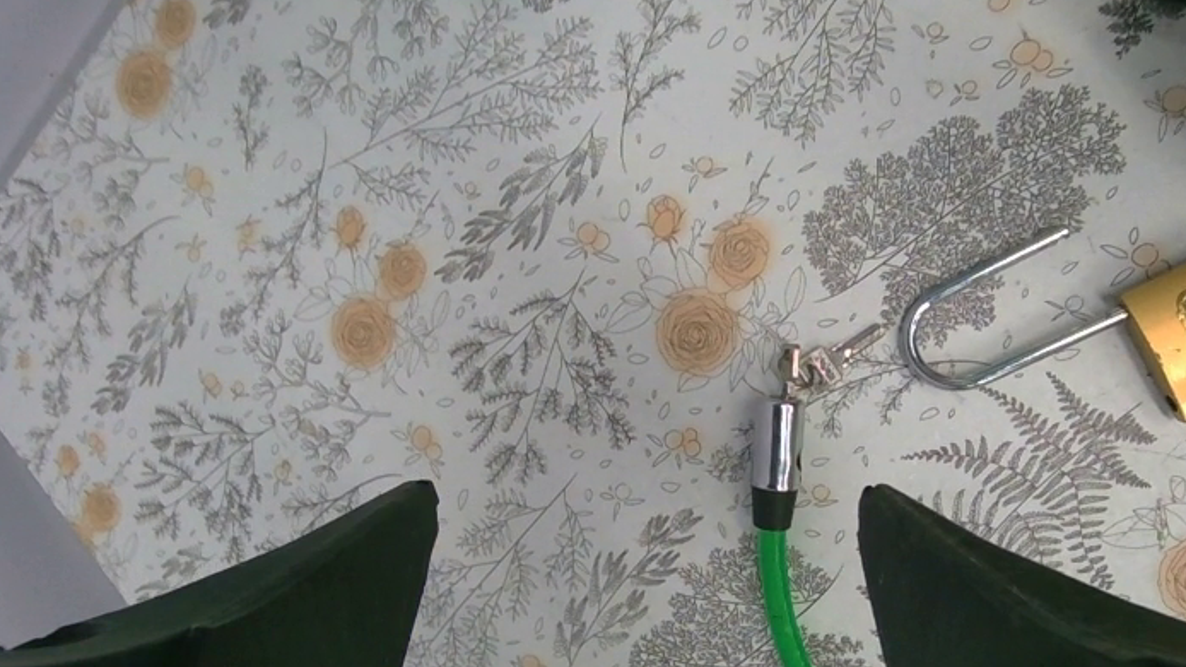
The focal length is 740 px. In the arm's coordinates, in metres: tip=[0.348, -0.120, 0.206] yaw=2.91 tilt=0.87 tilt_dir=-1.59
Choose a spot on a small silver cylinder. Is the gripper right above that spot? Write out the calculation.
Small silver cylinder: at (783, 413)
Where the gripper would land: (754, 434)
Gap right in the image ≈ 0.012 m
Gap up in the image ≈ 0.009 m
Image right, in the arm's axes = (cos(yaw), sin(yaw)) = (cos(2.91), sin(2.91)) = (-0.973, 0.230)
Image up, in the arm's axes = (-sin(yaw), cos(yaw)) = (-0.230, -0.973)
Move = gap right · image right + gap up · image up = 0.012 · (-0.973, 0.230) + 0.009 · (-0.230, -0.973) = (-0.014, -0.006) m
New position = tip + move = (0.348, -0.120) + (-0.014, -0.006) = (0.334, -0.126) m
Distance to move = √((-0.014)² + (-0.006)²) = 0.015 m
Lined up (within 0.02 m)? 0.015 < 0.02, so yes
